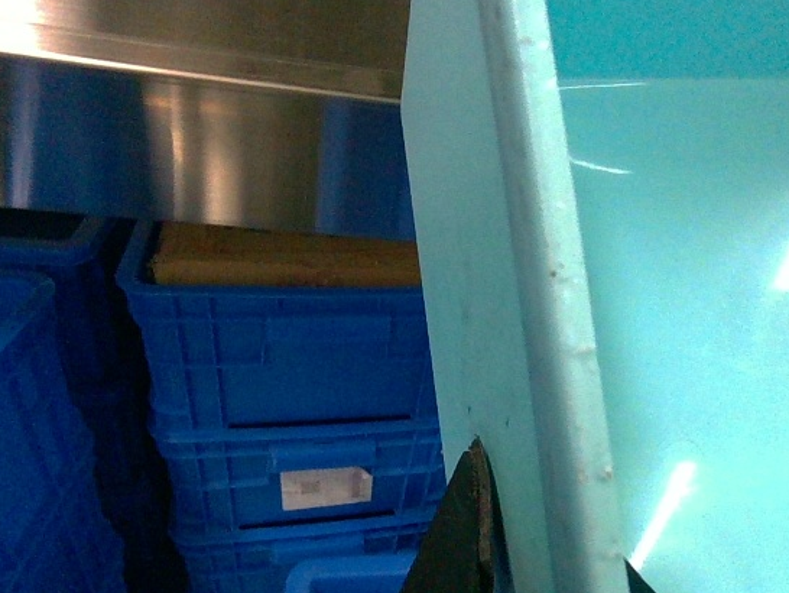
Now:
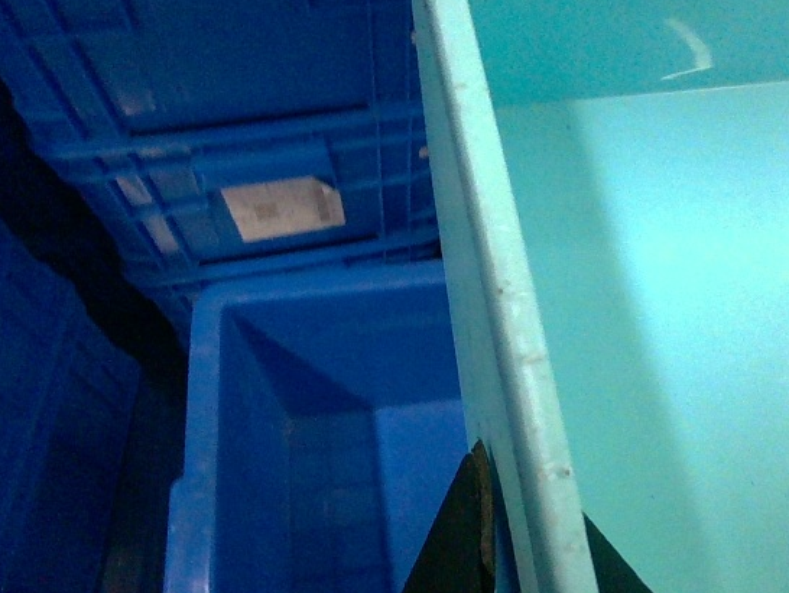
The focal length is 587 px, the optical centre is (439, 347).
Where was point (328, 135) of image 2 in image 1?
[378, 436]
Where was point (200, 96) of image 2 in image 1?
[291, 405]
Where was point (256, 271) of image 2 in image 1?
[288, 537]
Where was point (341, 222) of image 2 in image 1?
[368, 498]
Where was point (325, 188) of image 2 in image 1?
[364, 474]
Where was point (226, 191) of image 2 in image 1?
[284, 473]
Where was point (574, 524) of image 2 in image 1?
on the gripper
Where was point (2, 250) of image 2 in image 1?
[87, 510]
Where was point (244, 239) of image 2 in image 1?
[284, 509]
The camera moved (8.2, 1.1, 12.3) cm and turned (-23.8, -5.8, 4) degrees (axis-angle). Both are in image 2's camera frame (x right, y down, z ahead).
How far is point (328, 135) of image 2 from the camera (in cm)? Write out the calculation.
Match in image 1: (378, 436)
Lens distortion: small
Without the rotation = (378, 436) rotated by (23.8, 5.8, -4) degrees = (435, 190)
Parallax in x = 435 − 328 = 107 px
Pixels from centre = 435 − 439 = -4 px
Depth = (focal length × move right − pixels from centre × move ahead) ÷ parallax = (587 × 8.2 − (-4) × 12.3) ÷ 107 = (4813.4 − (-49.2)) ÷ 107 = 4862.6 ÷ 107 = 45.4 cm
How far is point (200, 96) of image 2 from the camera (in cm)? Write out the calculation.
Match in image 1: (291, 405)
Lens distortion: small
Without the rotation = (291, 405) rotated by (23.8, 5.8, -4) degrees = (344, 165)
Parallax in x = 344 − 200 = 144 px
Pixels from centre = 344 − 439 = -95 px
Depth = (focal length × move right − pixels from centre × move ahead) ÷ parallax = (587 × 8.2 − (-95) × 12.3) ÷ 144 = (4813.4 − (-1168.5)) ÷ 144 = 5981.9 ÷ 144 = 41.5 cm
